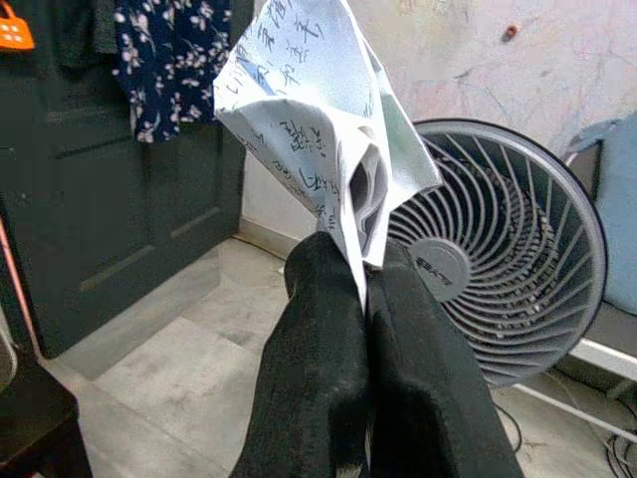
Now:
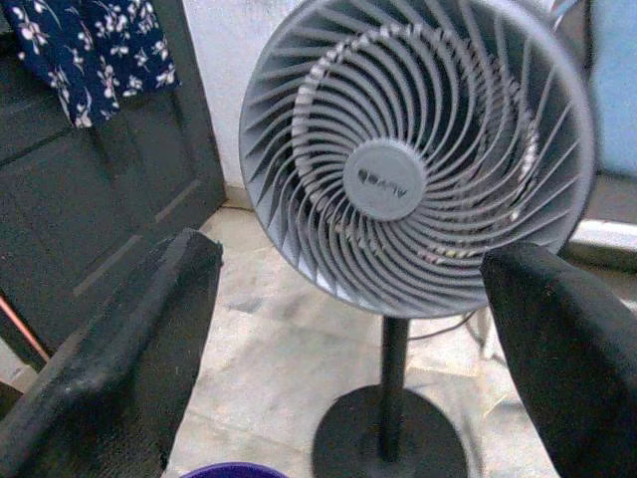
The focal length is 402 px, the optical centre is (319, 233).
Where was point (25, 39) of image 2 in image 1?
[123, 60]
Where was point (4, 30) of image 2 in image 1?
[110, 50]
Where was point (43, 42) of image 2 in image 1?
[136, 65]
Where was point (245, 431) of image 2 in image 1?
[211, 462]
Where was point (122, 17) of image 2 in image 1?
[202, 56]
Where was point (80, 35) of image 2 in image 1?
[167, 66]
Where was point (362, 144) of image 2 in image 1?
[425, 238]
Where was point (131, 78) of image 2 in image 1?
[193, 107]
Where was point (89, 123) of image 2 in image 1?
[150, 140]
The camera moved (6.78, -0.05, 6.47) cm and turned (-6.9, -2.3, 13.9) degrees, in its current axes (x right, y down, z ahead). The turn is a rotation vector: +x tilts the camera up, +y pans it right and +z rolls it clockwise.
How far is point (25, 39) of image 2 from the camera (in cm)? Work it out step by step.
Match in image 1: (123, 60)
Lens distortion: small
Without the rotation = (123, 60) rotated by (6.9, 2.3, -13.9) degrees = (90, 58)
Disparity in x = 90 - 25 = 65 px
Pixels from centre = 90 - 319 = -229 px
Depth = (focal length · move right - pixels from centre · move ahead) / disparity = (402 · 6.78 - (-229) · 6.47) / 65 = (2725.56 - (-1481.63)) / 65 = 4207.19 / 65 = 64.7 cm
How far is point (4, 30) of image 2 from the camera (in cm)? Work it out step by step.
Match in image 1: (110, 50)
Lens distortion: small
Without the rotation = (110, 50) rotated by (6.9, 2.3, -13.9) degrees = (74, 51)
Disparity in x = 74 - 4 = 70 px
Pixels from centre = 74 - 319 = -245 px
Depth = (focal length · move right - pixels from centre · move ahead) / disparity = (402 · 6.78 - (-245) · 6.47) / 70 = (2725.56 - (-1585.15)) / 70 = 4310.71 / 70 = 61.6 cm
